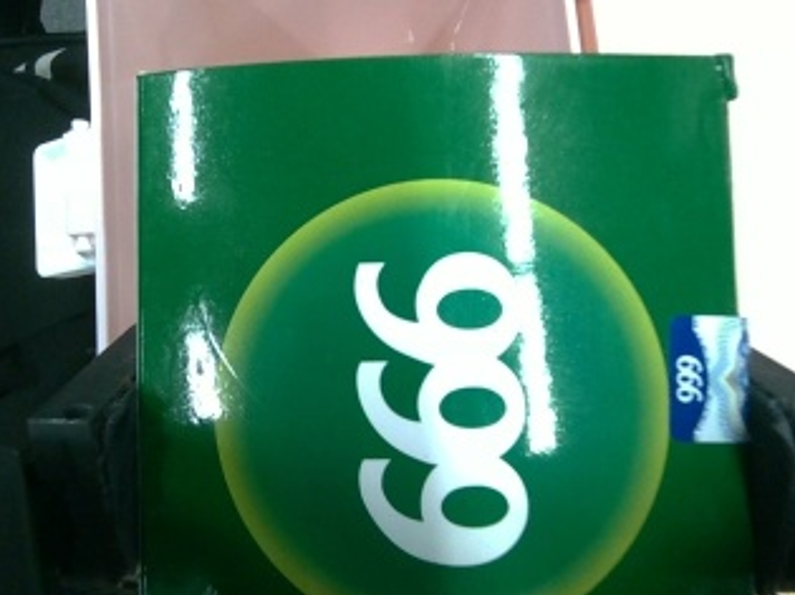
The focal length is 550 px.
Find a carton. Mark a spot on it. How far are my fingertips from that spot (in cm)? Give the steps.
Where the fingertips would meet: at (410, 334), depth ≈ 11.2 cm
Carton: at (440, 228), depth ≈ 6.7 cm
Ahead = object depth - fingertip depth = 6.7 - 11.2 = -4.5 cm
Right of the fingertips ≈ 0.0 cm
Down from the fingertips ≈ -1.6 cm
Straight-line distance = sqrt(ahead^2 + right^2 + down^2) = sqrt((-4.5)^2 + 0.0^2 + (-1.6)^2) = 4.8 cm
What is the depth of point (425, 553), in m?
0.067
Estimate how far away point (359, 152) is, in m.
0.067
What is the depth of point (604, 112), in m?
0.067
